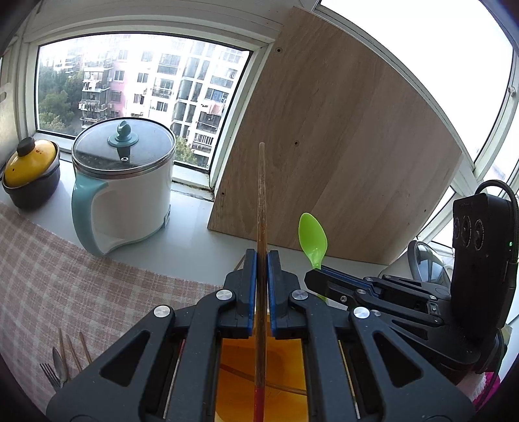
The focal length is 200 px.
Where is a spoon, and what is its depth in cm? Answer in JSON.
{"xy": [312, 239], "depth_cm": 16.2}
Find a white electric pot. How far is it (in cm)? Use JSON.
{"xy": [123, 182], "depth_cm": 19.5}
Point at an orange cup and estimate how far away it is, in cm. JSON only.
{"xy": [247, 373], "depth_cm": 20.1}
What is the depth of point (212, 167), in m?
0.442
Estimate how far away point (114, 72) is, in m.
0.271
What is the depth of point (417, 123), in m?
0.274
